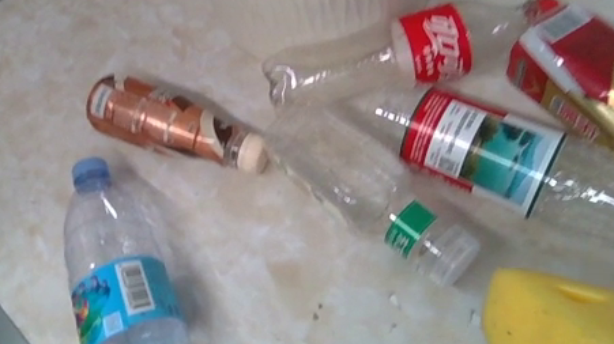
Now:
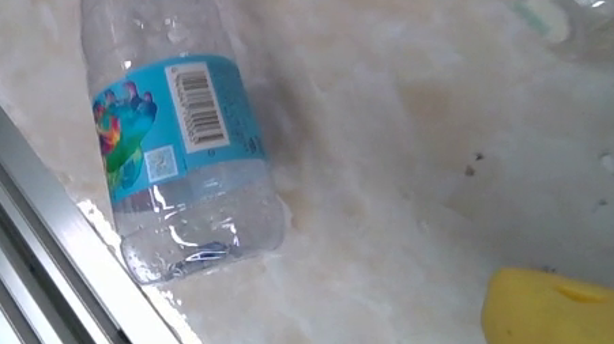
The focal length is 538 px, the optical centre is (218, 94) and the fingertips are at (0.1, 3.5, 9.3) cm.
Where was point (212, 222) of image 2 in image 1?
out of view
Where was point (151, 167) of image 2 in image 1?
[107, 327]
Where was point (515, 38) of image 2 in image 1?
[334, 228]
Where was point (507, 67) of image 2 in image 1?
[332, 246]
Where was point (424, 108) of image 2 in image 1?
[285, 278]
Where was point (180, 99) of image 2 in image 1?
[124, 283]
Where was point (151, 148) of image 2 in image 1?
[107, 315]
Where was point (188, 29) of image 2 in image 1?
[133, 242]
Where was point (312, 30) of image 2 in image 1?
[213, 236]
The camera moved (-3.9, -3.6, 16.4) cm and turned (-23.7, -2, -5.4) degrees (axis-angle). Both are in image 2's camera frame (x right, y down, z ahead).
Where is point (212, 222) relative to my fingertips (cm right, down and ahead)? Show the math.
Match in image 1: out of view, so can't triangulate
Estimated depth ≈ 21.7 cm
Right of the camera = (x − centre x) × depth ÷ focal length = (212 − 218) × 21.7 ÷ 538 = -0.2 cm
Down from the camera = (y − centre y) × depth ÷ focal length = (222 − 94) × 21.7 ÷ 538 = 5.2 cm
Offset = (right, down, depth) − fingertips = (-0.2, 5.2, 21.7) − (0.1, 3.5, 9.3) = (-0.3, 1.7, 12.4) cm
Would the fingertips close on that exact spot? no
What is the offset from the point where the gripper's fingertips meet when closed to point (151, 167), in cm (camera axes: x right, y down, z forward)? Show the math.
Match in image 1: (107, 327)
Lens distortion: small
Corrected for the turn = (107, 327) rotated by (23.7, 2, 5.4) degrees = (125, 82)
Disparity in y = 82 − 167 = -85 px
Pixels from centre = 82 − 94 = -12 px
Depth = (focal length × move down − pixels from centre × move ahead) ÷ disparity = (538 × (-3.6) − (-12) × 16.4) ÷ (-85) = (-1936.8 − (-196.8)) ÷ (-85) = -1740 ÷ (-85) = 20.5 cm
Right of the camera = (x − centre x) × depth ÷ focal length = (151 − 218) × 20.5 ÷ 538 = -2.6 cm
Down from the camera = (y − centre y) × depth ÷ focal length = (167 − 94) × 20.5 ÷ 538 = 2.8 cm
Offset = (right, down, depth) − fingertips = (-2.6, 2.8, 20.5) − (0.1, 3.5, 9.3) = (-2.7, -0.7, 11.2) cm
Would the fingertips close on that exact spot? no
